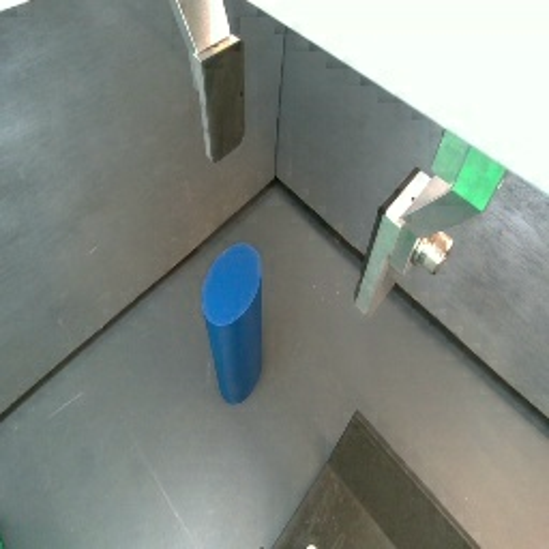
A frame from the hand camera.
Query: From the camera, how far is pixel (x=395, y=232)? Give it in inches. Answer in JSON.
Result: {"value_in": 4.2}
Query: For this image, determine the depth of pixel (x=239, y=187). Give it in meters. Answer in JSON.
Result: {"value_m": 0.384}
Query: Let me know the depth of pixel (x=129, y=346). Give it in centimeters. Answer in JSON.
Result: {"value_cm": 31.5}
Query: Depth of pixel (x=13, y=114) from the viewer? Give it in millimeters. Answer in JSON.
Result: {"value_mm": 274}
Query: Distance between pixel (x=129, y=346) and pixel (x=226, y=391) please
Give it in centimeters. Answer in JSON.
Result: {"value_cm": 10.7}
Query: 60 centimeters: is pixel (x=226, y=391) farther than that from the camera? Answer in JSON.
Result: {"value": false}
